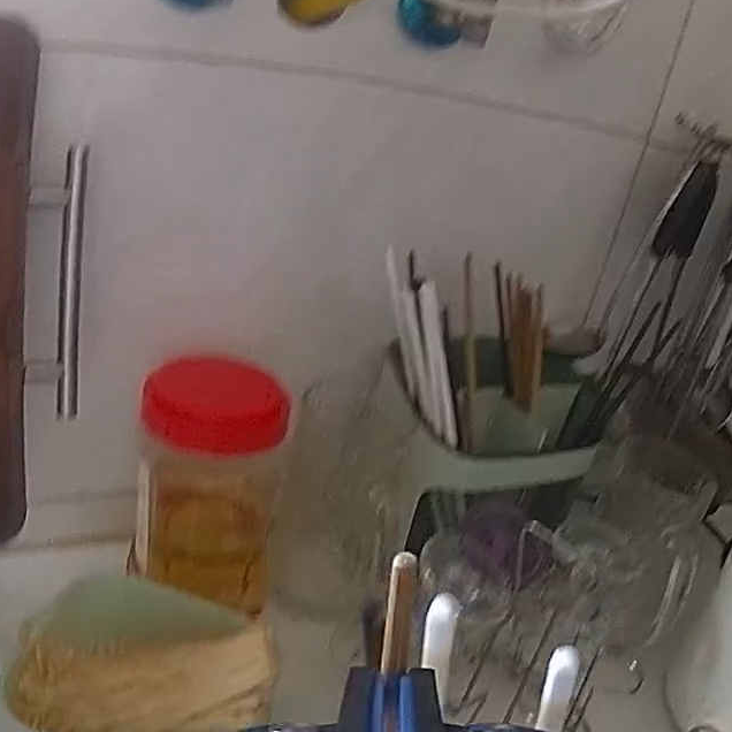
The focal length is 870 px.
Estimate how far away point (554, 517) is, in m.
0.64
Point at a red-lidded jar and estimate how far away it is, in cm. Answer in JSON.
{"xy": [218, 417], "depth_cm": 49.3}
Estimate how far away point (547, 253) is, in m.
0.66
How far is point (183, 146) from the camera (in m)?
0.47
